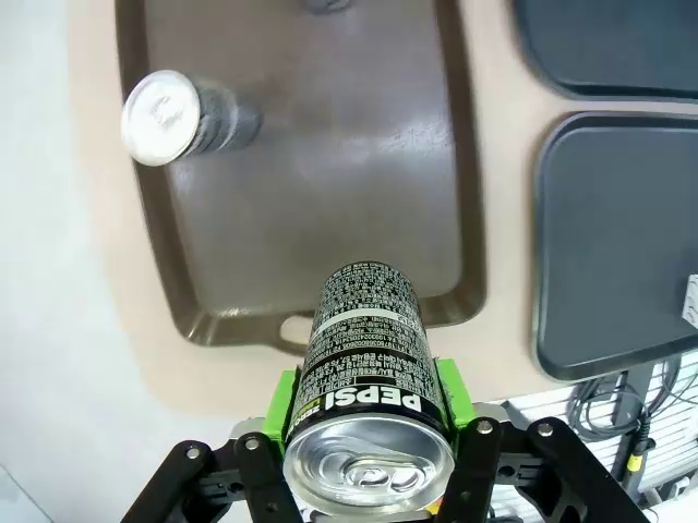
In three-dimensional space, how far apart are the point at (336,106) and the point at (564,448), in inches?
The point at (564,448) lies at a distance from the point at (336,106) of about 11.2 inches.
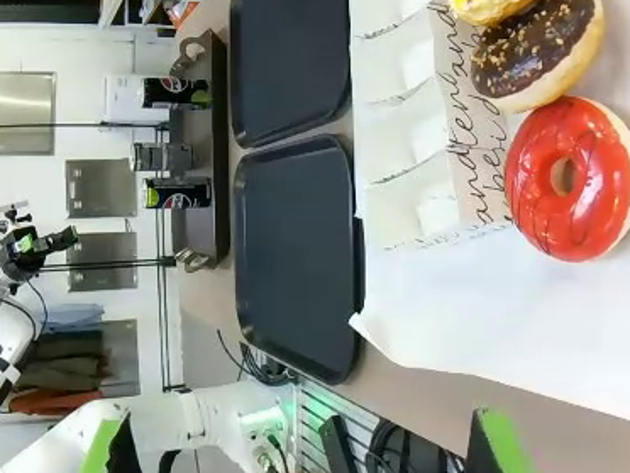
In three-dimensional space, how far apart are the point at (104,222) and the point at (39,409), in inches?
The point at (39,409) lies at a distance from the point at (104,222) of about 56.5 inches.
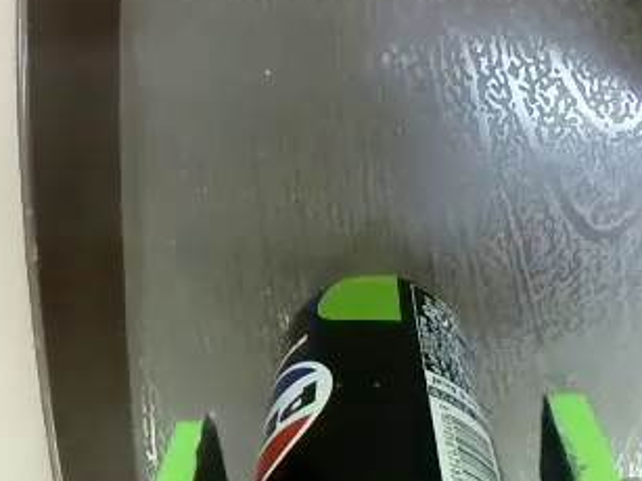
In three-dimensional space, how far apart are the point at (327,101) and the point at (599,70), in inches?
The point at (599,70) lies at a distance from the point at (327,101) of about 2.9 inches.
